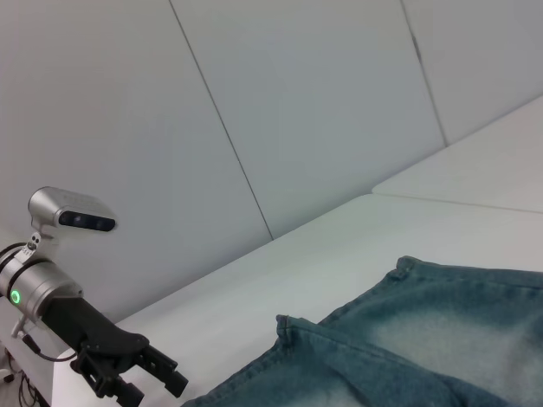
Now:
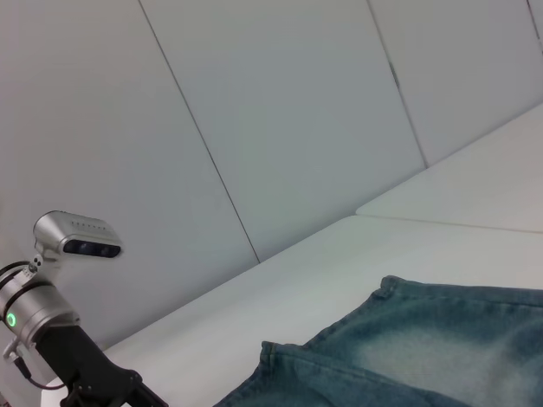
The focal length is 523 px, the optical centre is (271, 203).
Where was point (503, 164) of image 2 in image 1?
[526, 144]
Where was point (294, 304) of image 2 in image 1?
[308, 282]
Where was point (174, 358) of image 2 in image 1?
[186, 333]
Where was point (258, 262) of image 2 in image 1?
[271, 239]
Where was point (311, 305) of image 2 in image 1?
[325, 283]
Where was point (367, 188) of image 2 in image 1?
[384, 166]
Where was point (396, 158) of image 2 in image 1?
[414, 137]
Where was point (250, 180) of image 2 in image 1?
[265, 156]
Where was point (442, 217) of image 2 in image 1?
[461, 198]
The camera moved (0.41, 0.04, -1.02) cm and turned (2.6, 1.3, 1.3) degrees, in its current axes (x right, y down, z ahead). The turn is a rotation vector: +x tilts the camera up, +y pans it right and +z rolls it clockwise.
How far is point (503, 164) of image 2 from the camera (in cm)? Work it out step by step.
Match in image 1: (526, 144)
Lens distortion: small
Without the rotation = (526, 144) rotated by (-2.6, -1.3, -1.3) degrees = (509, 163)
Shift in x = 509 - 503 = 6 px, too small to triangulate
Estimated depth ~ 86.2 cm
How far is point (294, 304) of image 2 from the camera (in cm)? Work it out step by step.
Match in image 1: (308, 282)
Lens distortion: small
Without the rotation = (308, 282) rotated by (-2.6, -1.3, -1.3) degrees = (298, 306)
Shift in x = 298 - 294 = 4 px, too small to triangulate
Estimated depth ~ 68.7 cm
